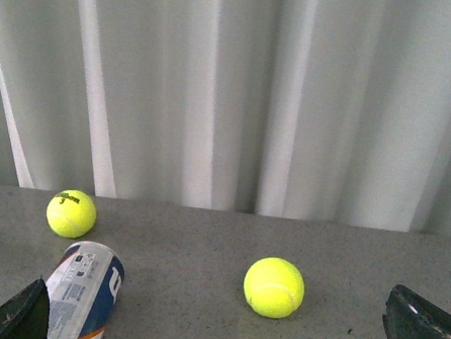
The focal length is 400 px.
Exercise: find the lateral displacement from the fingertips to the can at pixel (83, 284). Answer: 104 mm left, approximately.
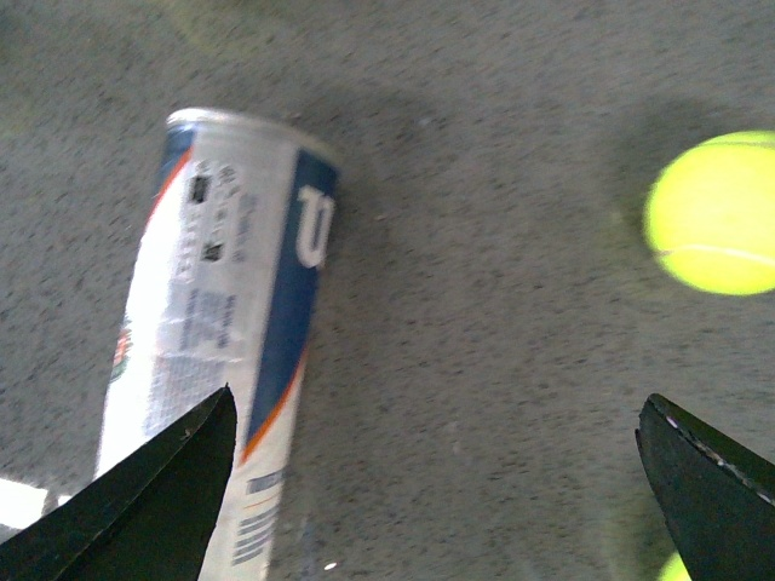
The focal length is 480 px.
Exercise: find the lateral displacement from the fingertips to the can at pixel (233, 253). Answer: 67 mm left, approximately.
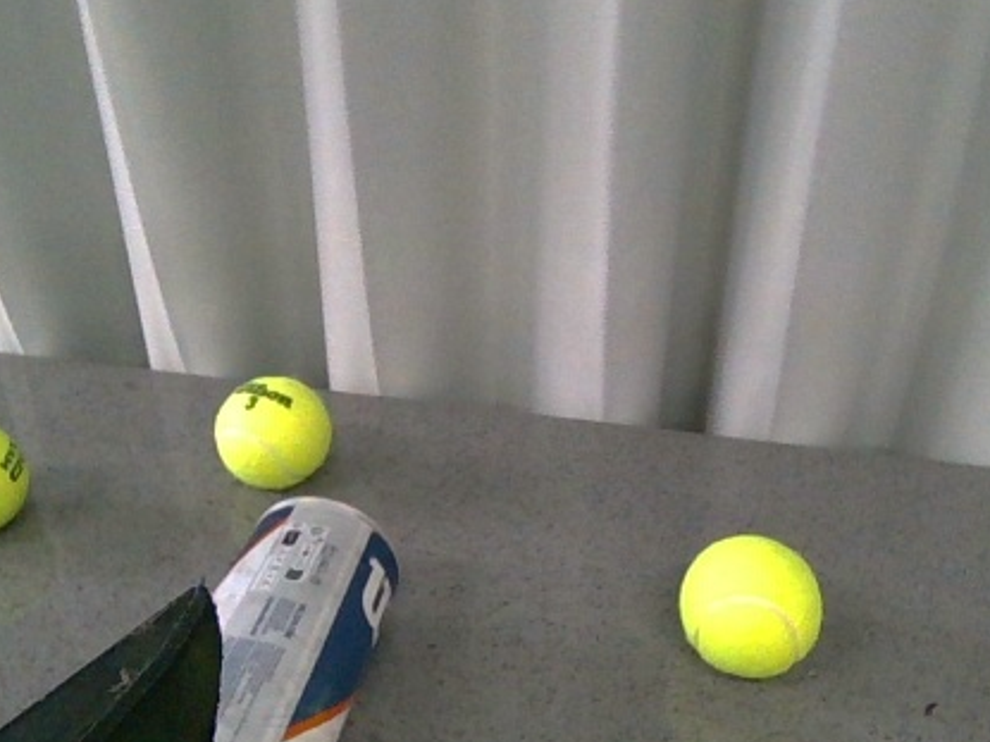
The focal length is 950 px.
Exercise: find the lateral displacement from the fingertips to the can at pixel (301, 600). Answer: 104 mm left, approximately.
